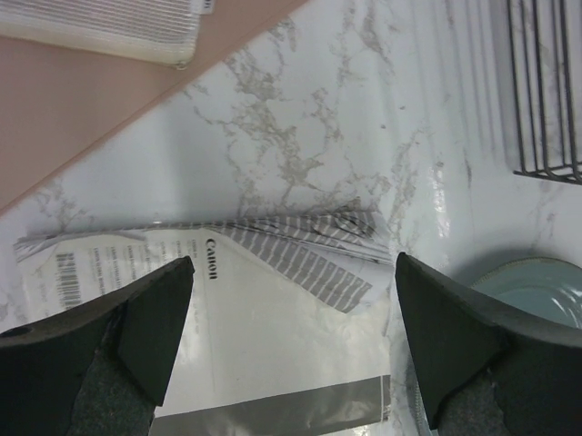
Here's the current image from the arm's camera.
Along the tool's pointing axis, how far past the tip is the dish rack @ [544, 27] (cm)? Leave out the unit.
24.7
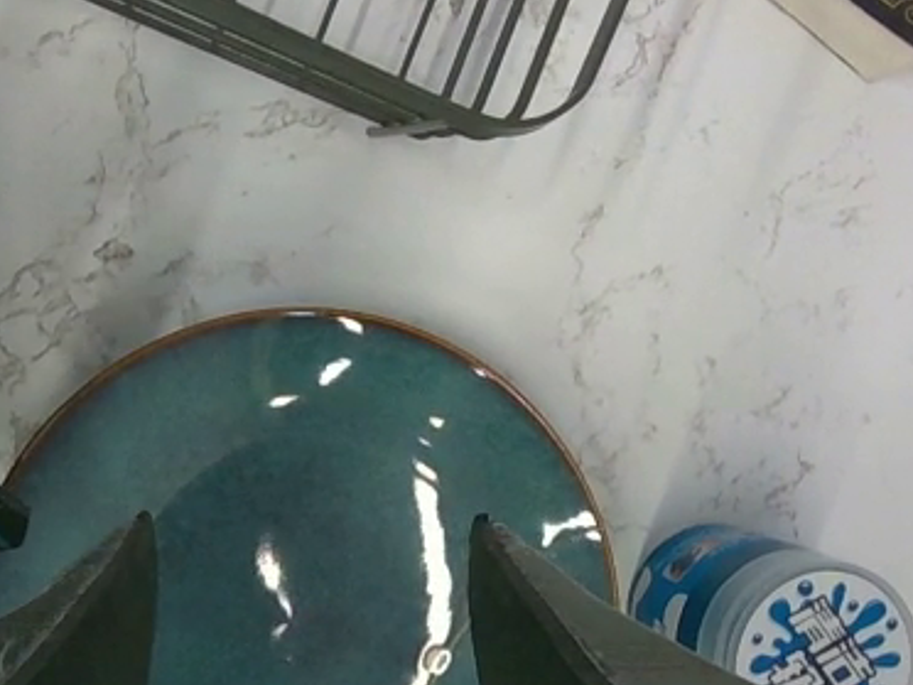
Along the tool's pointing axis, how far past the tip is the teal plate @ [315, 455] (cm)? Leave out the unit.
12.1
